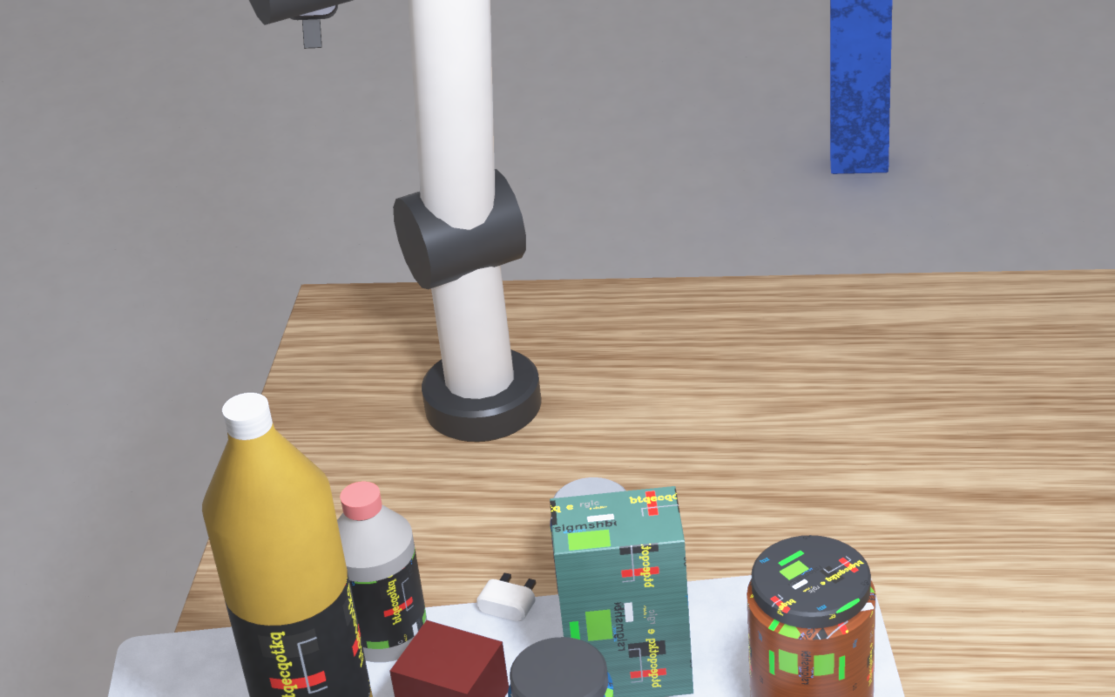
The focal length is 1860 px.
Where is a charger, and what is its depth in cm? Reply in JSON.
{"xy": [507, 598], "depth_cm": 147.5}
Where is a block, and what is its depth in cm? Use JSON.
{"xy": [450, 665], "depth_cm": 137.5}
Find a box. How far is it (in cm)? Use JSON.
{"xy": [626, 586], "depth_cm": 133.3}
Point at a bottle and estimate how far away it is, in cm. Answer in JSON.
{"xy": [381, 572], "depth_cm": 140.4}
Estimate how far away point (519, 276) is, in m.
3.42
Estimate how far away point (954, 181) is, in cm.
356.1
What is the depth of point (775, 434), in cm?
164.9
